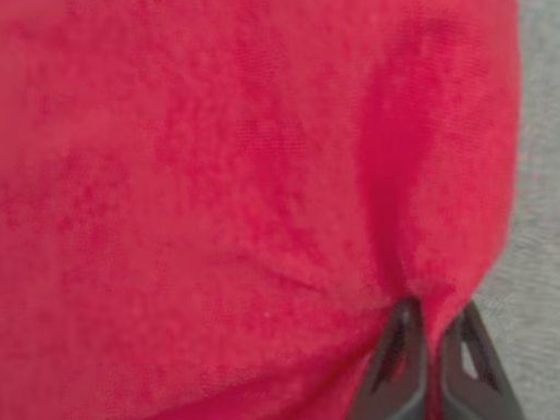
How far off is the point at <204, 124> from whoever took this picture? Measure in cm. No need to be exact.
13 cm from the camera.

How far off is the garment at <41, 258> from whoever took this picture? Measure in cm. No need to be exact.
13 cm from the camera.

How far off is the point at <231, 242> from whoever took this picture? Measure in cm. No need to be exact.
13 cm from the camera.

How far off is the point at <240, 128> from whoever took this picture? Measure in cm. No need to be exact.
13 cm from the camera.

